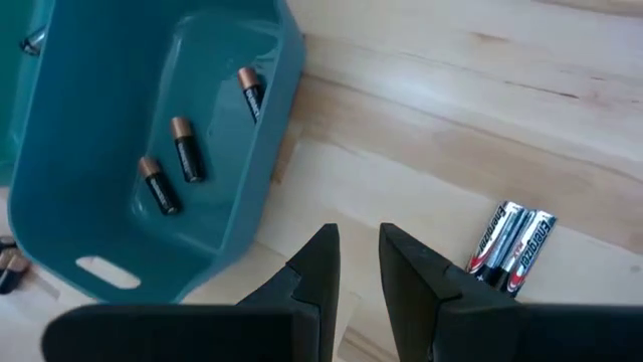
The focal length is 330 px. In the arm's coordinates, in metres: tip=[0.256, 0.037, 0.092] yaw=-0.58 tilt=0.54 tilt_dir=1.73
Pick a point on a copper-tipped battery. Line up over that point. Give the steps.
Copper-tipped battery: at (157, 181)
Where the gripper would land: (404, 220)
Error right in the image: about -0.181 m
Error up in the image: about 0.025 m
Image right, in the arm's axes = (cos(yaw), sin(yaw)) = (cos(-0.58), sin(-0.58)) = (0.836, -0.548)
Image up, in the arm's axes = (-sin(yaw), cos(yaw)) = (0.548, 0.836)
Move = error right * image right + error up * image up = -0.181 * (0.836, -0.548) + 0.025 * (0.548, 0.836) = (-0.138, 0.120) m
Target = tip + move = (0.256, 0.037) + (-0.138, 0.120) = (0.118, 0.157) m
Distance to move = sqrt((-0.138)^2 + 0.120^2) = 0.183 m
Lined up already (within 0.02 m)? 0.183 >= 0.02, so no
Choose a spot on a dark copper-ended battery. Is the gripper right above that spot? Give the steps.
Dark copper-ended battery: at (248, 79)
Where the gripper would land: (404, 220)
Error right in the image: about -0.101 m
Error up in the image: about 0.094 m
Image right, in the arm's axes = (cos(yaw), sin(yaw)) = (cos(-0.58), sin(-0.58)) = (0.836, -0.548)
Image up, in the arm's axes = (-sin(yaw), cos(yaw)) = (0.548, 0.836)
Move = error right * image right + error up * image up = -0.101 * (0.836, -0.548) + 0.094 * (0.548, 0.836) = (-0.033, 0.134) m
Target = tip + move = (0.256, 0.037) + (-0.033, 0.134) = (0.223, 0.171) m
Distance to move = sqrt((-0.033)^2 + 0.134^2) = 0.138 m
Lined up (within 0.02 m)? 0.138 >= 0.02, so no
